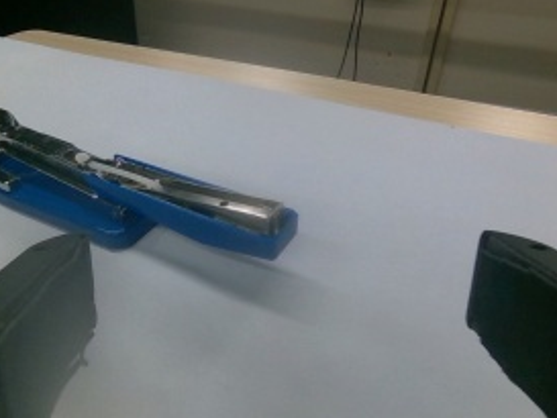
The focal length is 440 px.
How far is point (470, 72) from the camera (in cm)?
130.5
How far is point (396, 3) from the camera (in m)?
1.278
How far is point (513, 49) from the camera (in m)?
1.227
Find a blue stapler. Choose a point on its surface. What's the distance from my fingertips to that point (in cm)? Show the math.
Where the fingertips would meet: at (276, 255), depth ~ 11.2 cm
Blue stapler: at (103, 196), depth ~ 23.3 cm
Forward = object depth - fingertip depth = 23.3 - 11.2 = 12.1 cm
Right of the fingertips ~ -8.2 cm
Down from the fingertips ~ -2.2 cm
Total distance = sqrt(forward**2 + right**2 + down**2) = sqrt(12.1**2 + (-8.2)**2 + (-2.2)**2) = 14.8 cm
